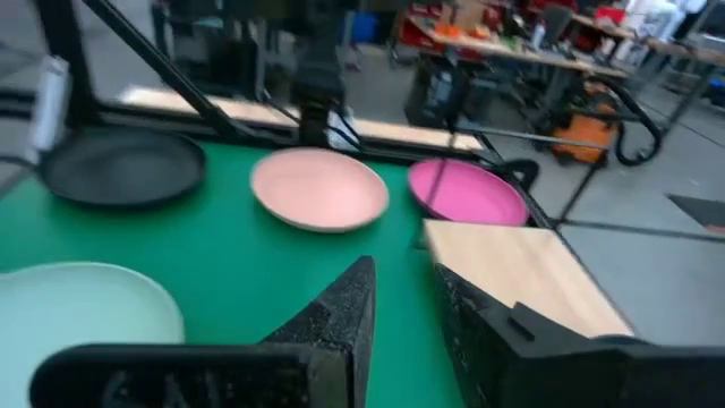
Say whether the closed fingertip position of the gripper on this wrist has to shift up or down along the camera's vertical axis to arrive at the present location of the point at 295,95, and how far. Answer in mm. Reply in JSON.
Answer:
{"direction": "up", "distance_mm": 195}

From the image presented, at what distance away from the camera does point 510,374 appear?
0.198ft

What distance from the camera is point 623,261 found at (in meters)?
1.91

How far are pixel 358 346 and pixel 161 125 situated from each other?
2.015 feet

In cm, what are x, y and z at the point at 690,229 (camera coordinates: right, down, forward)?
(208.9, 15.3, 233.0)

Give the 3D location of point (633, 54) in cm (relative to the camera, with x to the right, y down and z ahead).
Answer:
(217.3, -121.2, 293.2)

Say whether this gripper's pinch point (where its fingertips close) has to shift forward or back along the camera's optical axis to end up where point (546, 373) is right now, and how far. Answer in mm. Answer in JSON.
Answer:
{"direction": "back", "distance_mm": 59}

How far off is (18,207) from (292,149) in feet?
1.14

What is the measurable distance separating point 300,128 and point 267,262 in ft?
0.94

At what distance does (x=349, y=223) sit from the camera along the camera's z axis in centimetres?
47.1

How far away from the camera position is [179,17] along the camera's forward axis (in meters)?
2.07

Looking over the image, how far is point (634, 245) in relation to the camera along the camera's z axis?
2.05 meters

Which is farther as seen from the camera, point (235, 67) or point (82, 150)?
point (235, 67)

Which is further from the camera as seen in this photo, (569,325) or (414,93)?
(414,93)

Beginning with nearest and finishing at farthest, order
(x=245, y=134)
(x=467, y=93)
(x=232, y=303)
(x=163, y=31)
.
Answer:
(x=232, y=303) < (x=245, y=134) < (x=163, y=31) < (x=467, y=93)

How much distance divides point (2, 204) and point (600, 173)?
3.25m

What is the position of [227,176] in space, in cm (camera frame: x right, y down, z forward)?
(-19.4, -4.2, 52.0)

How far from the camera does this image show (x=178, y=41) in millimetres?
2236

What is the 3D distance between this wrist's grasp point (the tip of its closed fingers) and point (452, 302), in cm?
2.5

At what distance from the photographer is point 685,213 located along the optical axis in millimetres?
2492

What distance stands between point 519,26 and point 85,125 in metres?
3.18

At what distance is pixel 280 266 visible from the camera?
0.41 meters

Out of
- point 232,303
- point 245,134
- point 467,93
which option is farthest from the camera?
point 467,93

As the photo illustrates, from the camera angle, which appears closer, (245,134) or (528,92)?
(245,134)

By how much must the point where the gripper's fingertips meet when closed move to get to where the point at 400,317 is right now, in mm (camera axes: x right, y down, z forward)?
(27, 98, 272)

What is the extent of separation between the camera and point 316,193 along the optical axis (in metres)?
0.52

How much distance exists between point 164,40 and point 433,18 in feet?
6.28
